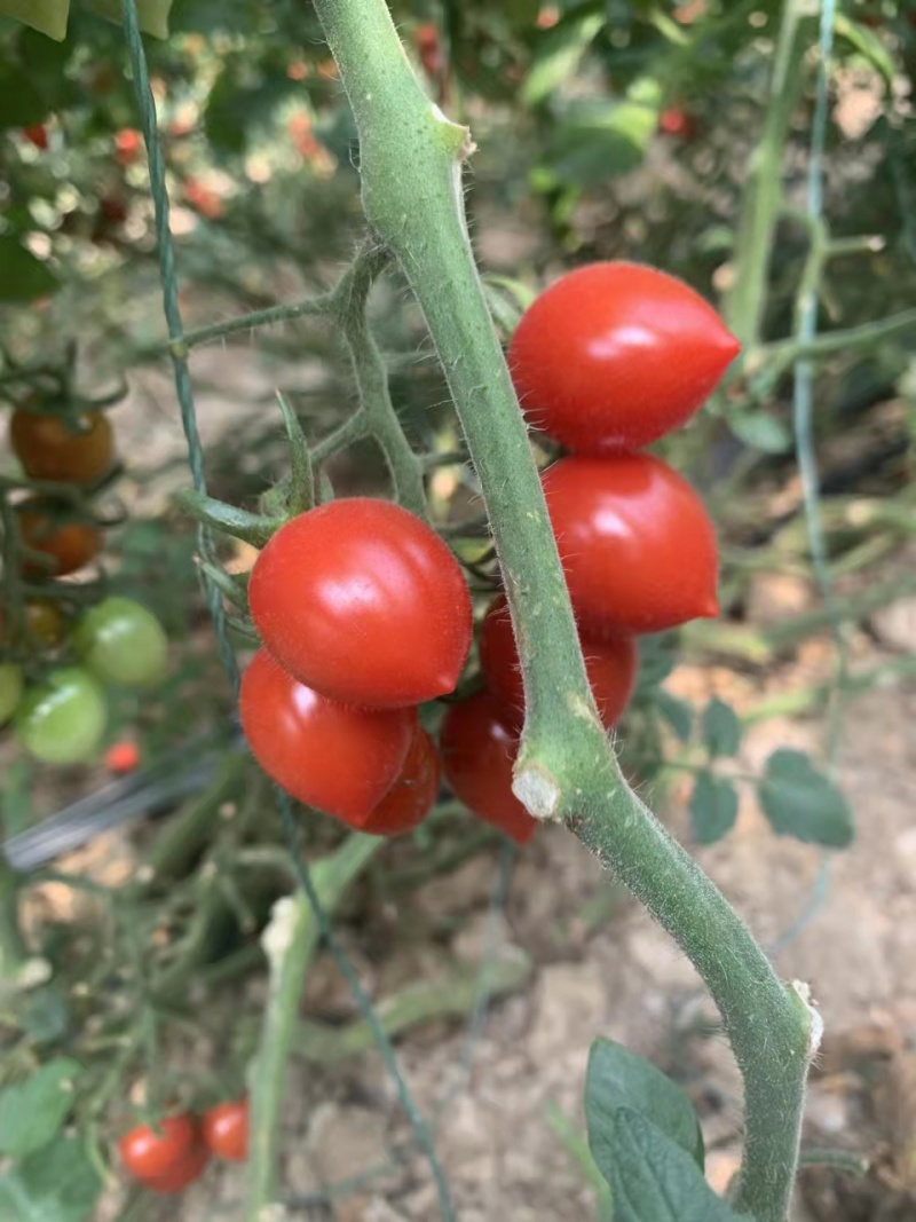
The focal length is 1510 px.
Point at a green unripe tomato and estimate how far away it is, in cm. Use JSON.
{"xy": [123, 643], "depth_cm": 36.7}
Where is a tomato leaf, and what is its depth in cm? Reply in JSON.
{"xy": [637, 1096], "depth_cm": 26.2}
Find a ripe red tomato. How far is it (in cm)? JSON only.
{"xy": [617, 356], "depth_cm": 25.9}
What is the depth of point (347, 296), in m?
0.243
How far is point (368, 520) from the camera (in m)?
0.237
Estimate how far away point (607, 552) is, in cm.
26.0
